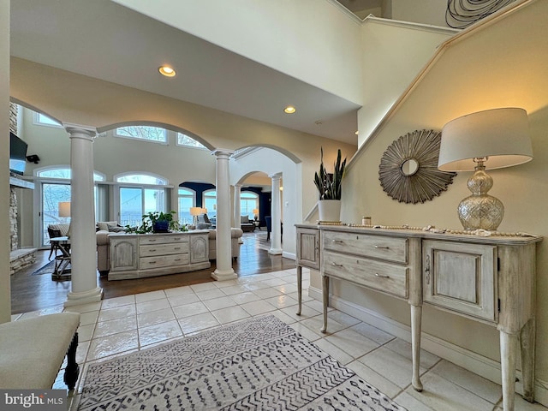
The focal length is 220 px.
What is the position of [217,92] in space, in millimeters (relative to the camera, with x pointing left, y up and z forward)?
(780, 1553, 3025)

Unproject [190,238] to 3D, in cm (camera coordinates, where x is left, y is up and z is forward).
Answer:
(173, -68, 459)

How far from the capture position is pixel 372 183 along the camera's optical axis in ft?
7.77

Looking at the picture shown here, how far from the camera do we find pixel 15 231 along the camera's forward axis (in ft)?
18.6

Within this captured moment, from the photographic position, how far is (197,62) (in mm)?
2422

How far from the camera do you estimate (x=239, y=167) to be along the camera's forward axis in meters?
8.36

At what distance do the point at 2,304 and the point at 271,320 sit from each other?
198 cm

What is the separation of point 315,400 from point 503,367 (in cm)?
100

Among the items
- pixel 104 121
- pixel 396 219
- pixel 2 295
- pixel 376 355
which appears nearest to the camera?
pixel 2 295

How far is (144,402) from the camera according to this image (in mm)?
1337

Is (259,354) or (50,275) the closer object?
(259,354)

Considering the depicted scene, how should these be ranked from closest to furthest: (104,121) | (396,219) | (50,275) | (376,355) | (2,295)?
1. (2,295)
2. (376,355)
3. (396,219)
4. (104,121)
5. (50,275)

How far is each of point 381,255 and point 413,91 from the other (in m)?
1.56

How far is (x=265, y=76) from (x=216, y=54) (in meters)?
0.62

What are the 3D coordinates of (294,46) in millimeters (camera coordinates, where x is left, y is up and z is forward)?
(-256, 1939, 2697)

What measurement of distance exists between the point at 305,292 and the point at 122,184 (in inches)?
328

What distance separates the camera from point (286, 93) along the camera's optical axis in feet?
10.0

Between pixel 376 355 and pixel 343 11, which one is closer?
pixel 376 355

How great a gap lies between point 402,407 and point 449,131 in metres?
1.69

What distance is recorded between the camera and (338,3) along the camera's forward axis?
299 cm

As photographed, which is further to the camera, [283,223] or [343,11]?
[283,223]

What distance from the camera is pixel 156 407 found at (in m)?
1.31

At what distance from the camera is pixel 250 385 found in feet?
4.83
